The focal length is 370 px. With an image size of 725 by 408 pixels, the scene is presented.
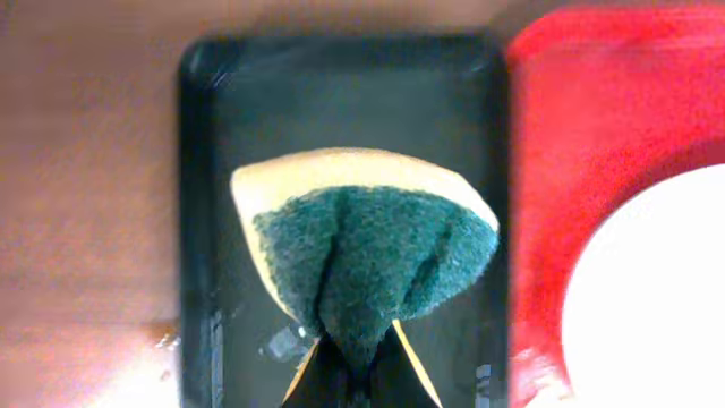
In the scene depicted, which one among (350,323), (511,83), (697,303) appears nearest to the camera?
(350,323)

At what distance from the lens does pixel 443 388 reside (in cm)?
23.4

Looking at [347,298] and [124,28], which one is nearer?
[347,298]

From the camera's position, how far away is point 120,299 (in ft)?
0.813

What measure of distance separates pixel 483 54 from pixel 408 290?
0.175m

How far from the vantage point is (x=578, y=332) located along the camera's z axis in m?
0.230

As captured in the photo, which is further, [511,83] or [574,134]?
[574,134]

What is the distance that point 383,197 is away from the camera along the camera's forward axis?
7.5cm

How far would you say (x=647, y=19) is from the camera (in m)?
0.219

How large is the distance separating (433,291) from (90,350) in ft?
0.902

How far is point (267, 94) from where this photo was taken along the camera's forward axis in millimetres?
234

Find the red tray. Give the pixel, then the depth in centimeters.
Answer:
(589, 125), 22.9 centimeters

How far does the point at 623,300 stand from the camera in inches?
8.96

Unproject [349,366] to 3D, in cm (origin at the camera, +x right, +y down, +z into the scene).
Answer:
(-0.3, 3.3, 7.5)

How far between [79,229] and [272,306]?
0.470ft

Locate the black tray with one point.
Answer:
[215, 170]

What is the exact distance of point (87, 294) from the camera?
9.79 inches

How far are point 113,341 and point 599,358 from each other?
32.0 cm

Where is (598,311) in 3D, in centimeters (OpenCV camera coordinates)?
(14.7, 6.7, 22.9)
